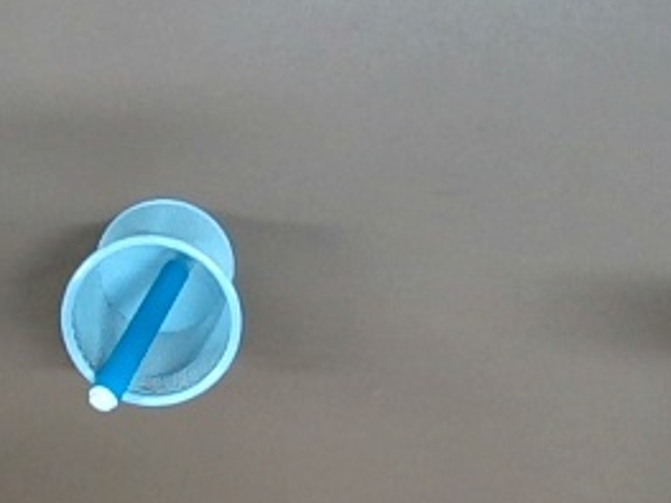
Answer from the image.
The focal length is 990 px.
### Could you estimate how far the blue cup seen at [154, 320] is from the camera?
20.2 inches.

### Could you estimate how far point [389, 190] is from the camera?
23.0 inches.

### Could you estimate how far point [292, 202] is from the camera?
22.8 inches.

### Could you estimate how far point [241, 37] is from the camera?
21.8 inches.

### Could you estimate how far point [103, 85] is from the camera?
21.8 inches.

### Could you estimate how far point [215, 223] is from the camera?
22.7 inches.

